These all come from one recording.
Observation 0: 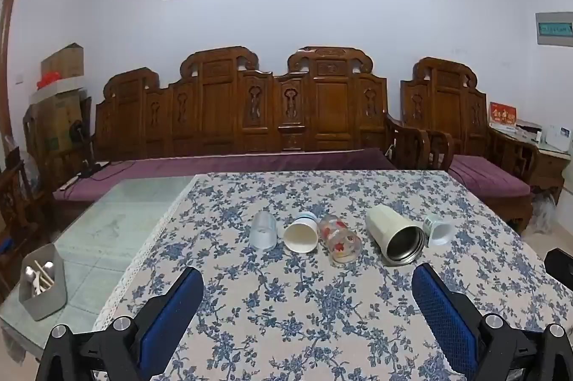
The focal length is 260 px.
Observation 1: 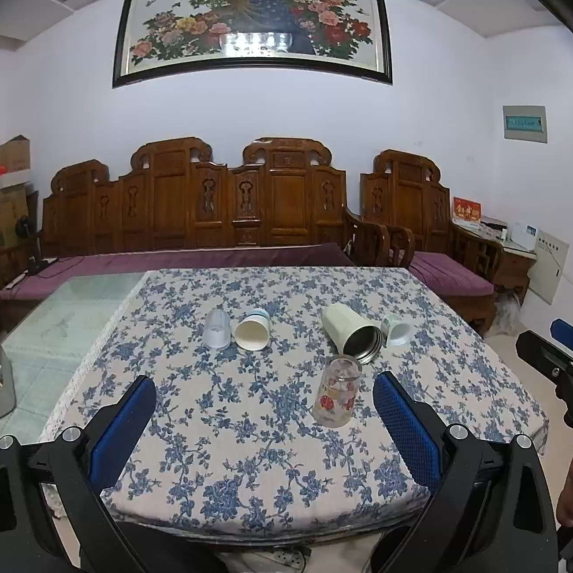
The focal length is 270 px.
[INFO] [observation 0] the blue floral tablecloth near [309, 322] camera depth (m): 0.376
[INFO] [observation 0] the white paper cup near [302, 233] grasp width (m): 0.072
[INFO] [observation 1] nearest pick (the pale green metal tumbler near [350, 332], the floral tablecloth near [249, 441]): floral tablecloth
